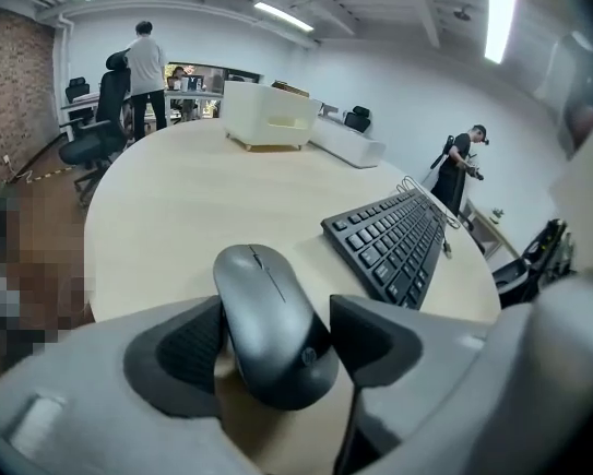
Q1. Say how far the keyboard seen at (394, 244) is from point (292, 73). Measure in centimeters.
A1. It comes to 531.6 cm.

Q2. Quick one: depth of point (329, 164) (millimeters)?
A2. About 391 mm from the camera.

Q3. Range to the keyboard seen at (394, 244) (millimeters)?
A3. 183 mm or so.

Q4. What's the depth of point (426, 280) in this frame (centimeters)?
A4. Maybe 16.4 cm.

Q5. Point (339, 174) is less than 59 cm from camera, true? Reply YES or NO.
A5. YES

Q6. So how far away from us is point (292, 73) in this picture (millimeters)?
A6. 3188 mm.

